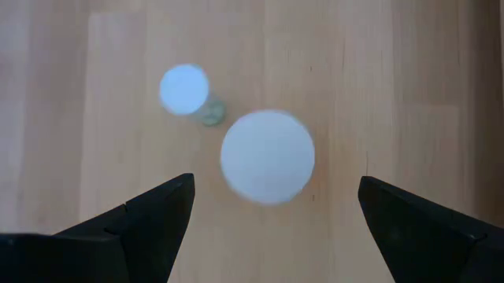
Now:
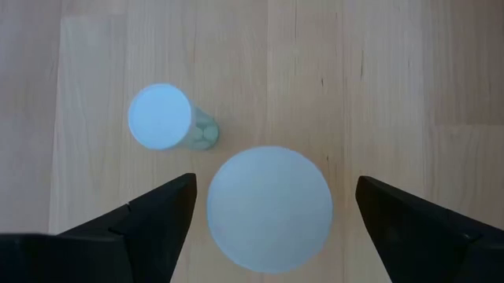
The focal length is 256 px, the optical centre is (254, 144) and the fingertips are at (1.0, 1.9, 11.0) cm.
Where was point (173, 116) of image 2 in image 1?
[194, 90]
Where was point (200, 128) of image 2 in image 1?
[209, 107]
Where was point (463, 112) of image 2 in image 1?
[424, 94]
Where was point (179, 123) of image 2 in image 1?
[199, 96]
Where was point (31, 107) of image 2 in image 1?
[63, 94]
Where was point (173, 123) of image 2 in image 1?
[194, 96]
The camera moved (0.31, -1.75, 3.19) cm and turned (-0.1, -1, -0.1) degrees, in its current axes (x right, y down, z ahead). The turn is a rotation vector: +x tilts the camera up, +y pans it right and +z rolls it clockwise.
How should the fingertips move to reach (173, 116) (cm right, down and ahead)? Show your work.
Same point in image 1: (194, 90)
Lens distortion: small
With the camera's turn undone = (194, 90) rotated by (0.1, 1, 0.1) degrees = (199, 90)
Parallax in x = 199 - 173 = 26 px
Pixels from centre = 199 - 254 = -55 px
Depth = (focal length * move right - pixels from centre * move ahead) / parallax = (256 * 0.31 - (-55) * 3.19) / 26 = (79.36 - (-175.45)) / 26 = 254.81 / 26 = 9.8 cm
Right of the camera = (x - centre x) * depth / focal length = (173 - 254) * 9.8 / 256 = -3.1 cm
Down from the camera = (y - centre y) * depth / focal length = (116 - 144) * 9.8 / 256 = -1.1 cm
Offset = (right, down, depth) - fingertips = (-3.1, -1.1, 9.8) - (1.0, 1.9, 11.0) = (-4.1, -3.0, -1.2) cm
Between the fingers? no
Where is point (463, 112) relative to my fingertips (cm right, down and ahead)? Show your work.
Same point in image 1: (424, 94)
Lens distortion: small
With the camera's turn undone = (424, 94) rotated by (0.1, 1, 0.1) degrees = (431, 93)
Parallax in x = 431 - 463 = -32 px
Pixels from centre = 431 - 254 = 177 px
Depth = (focal length * move right - pixels from centre * move ahead) / parallax = (256 * 0.31 - 177 * 3.19) / (-32) = (79.36 - 564.63) / (-32) = -485.27 / (-32) = 15.2 cm
Right of the camera ~ 12.6 cm
Down from the camera ~ -1.9 cm
Offset = (right, down, depth) - fingertips = (12.6, -1.9, 15.2) - (1.0, 1.9, 11.0) = (11.6, -3.8, 4.2) cm
Between the fingers? no
